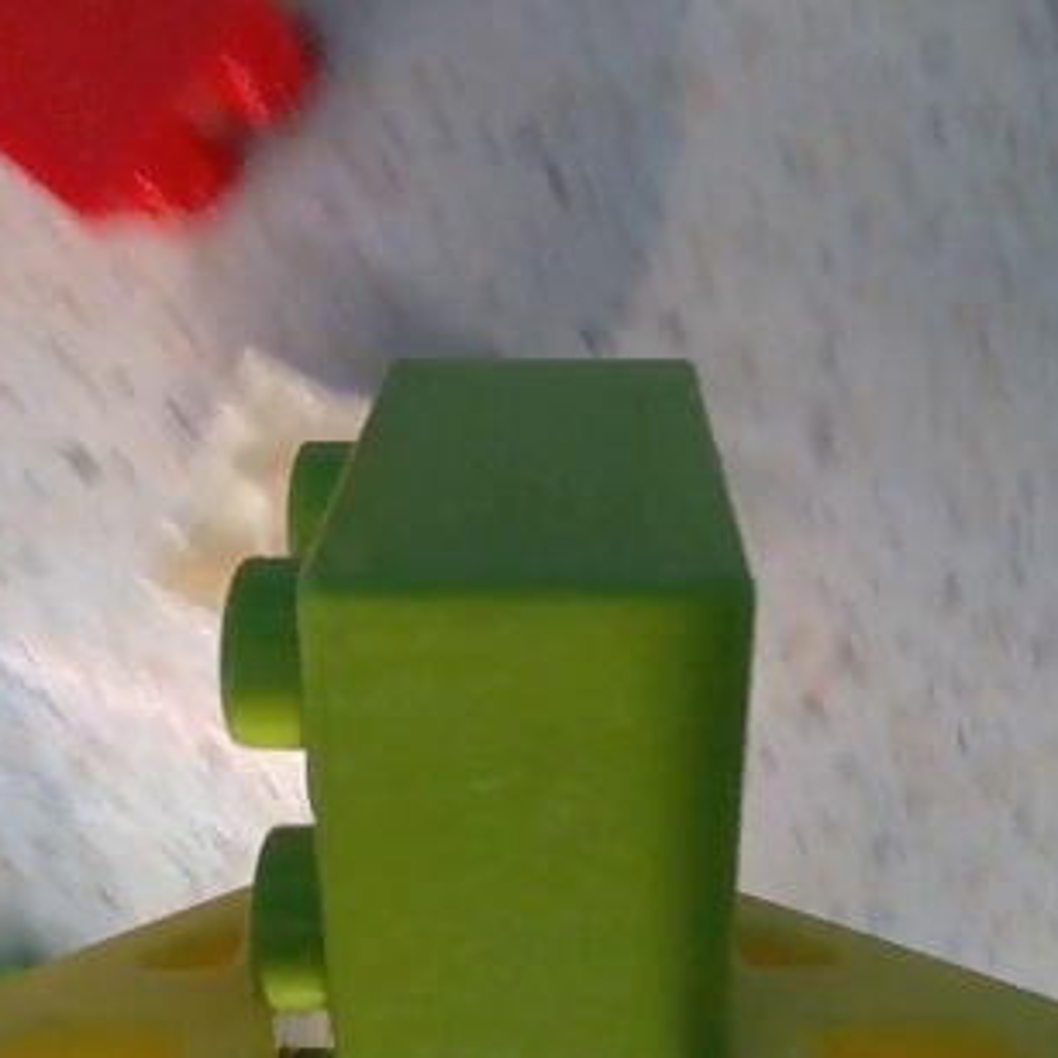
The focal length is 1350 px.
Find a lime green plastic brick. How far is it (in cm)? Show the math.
Pixel: (522, 587)
Edge pixels: (318, 815), (735, 815)
Span in pixels = 735 - 318 = 417 px
True span ≈ 1.9 cm
Depth = focal length · true span / span in pixels = 1350 · 1.9 / 417 = 6.2 cm
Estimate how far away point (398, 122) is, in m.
0.170
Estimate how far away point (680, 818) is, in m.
0.061
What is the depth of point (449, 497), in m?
0.069
